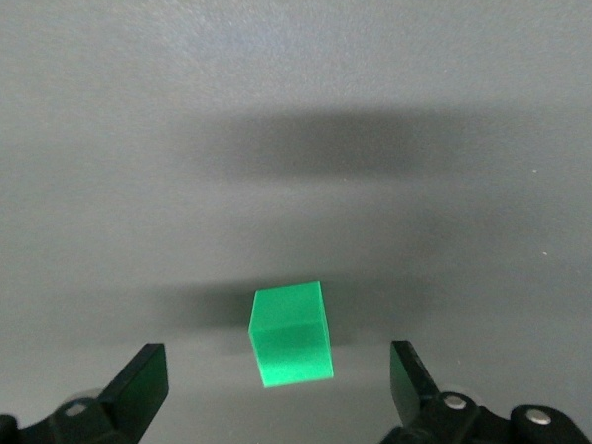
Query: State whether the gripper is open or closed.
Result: The gripper is open, with its two fingers spread apart.
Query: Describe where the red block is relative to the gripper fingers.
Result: The block is green, not red, and it sits between and slightly ahead of the two fingers.
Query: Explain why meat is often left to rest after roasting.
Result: Resting lets the juices settle back into the meat, so less is lost when it's sliced.
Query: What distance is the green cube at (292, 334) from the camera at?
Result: 17.6 centimetres.
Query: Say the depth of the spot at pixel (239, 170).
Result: 18.5 centimetres.
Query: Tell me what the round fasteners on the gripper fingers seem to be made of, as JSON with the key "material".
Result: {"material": "metal"}
